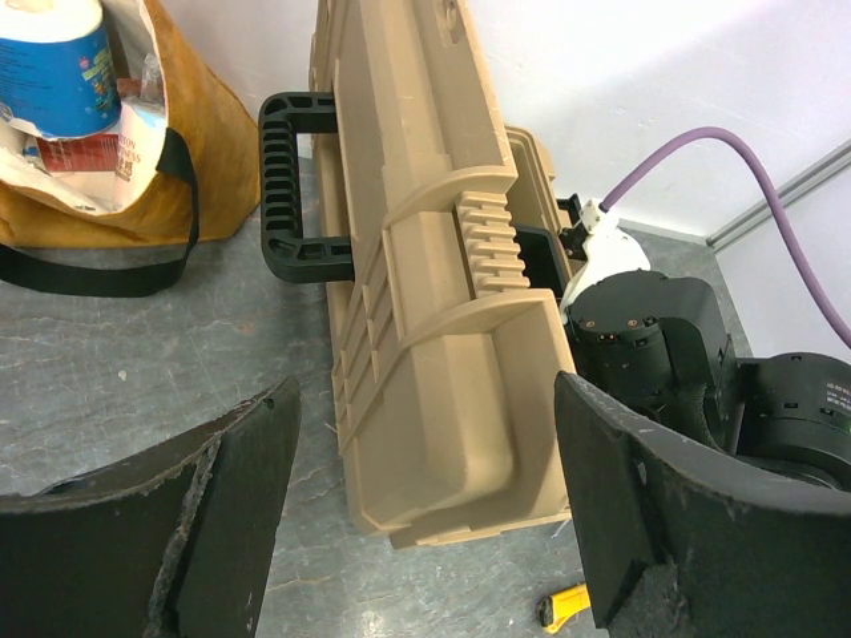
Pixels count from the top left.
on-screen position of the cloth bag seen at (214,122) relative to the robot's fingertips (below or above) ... Above.
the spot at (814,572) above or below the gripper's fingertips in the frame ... Below.
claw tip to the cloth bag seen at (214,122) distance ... 40.1 cm.
